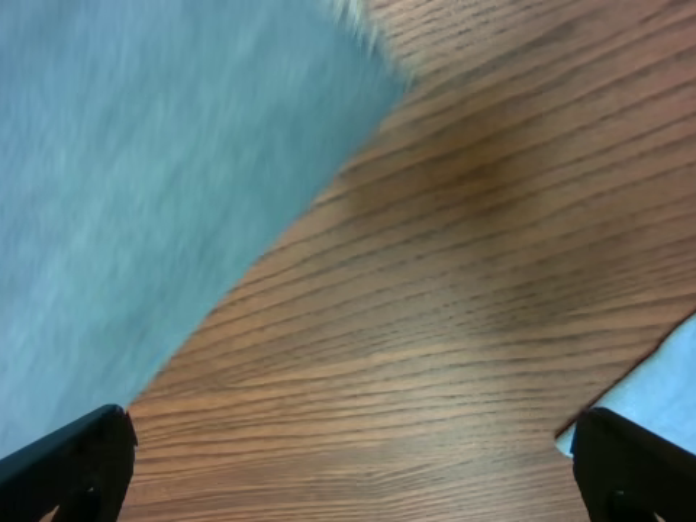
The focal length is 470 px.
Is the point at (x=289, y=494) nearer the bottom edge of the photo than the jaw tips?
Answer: Yes.
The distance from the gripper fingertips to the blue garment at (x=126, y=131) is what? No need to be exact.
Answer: 191 mm.
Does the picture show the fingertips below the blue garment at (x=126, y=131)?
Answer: Yes.
